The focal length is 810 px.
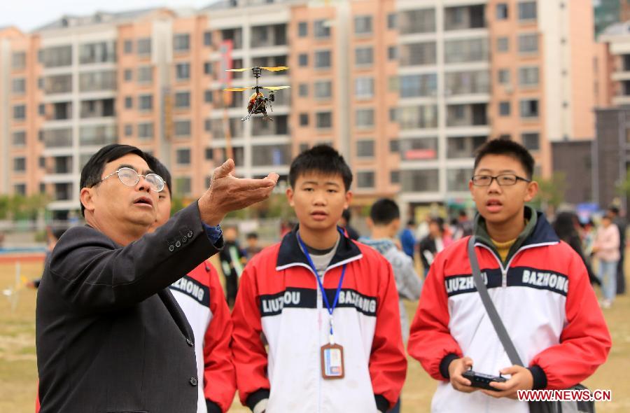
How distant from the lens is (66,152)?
209 ft

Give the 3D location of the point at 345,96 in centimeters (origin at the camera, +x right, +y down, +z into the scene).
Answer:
(215, -772, 5694)

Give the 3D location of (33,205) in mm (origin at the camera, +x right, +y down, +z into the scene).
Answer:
(-20403, -76, 58656)

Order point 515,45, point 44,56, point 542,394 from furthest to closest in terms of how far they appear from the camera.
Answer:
point 44,56
point 515,45
point 542,394

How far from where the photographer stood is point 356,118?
185ft

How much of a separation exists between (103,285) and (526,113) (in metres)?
54.1

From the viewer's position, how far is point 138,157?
3.00 metres

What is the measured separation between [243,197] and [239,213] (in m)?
41.4

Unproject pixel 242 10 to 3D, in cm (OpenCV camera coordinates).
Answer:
(-465, -1257, 5191)

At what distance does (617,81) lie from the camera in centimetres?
6438

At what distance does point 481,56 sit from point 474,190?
52.3 meters

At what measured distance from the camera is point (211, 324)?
13.5 ft

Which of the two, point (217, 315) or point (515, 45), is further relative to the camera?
point (515, 45)

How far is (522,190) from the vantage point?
416 centimetres

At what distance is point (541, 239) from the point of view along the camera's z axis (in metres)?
4.07

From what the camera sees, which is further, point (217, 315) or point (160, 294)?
point (217, 315)

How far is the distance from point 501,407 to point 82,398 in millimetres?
2130

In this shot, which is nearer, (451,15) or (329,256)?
(329,256)

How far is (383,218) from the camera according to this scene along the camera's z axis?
679cm

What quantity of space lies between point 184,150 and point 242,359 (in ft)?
186

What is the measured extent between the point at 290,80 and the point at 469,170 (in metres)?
13.5

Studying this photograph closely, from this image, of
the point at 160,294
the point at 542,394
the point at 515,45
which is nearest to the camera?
the point at 160,294

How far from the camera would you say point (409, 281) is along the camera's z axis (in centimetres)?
608
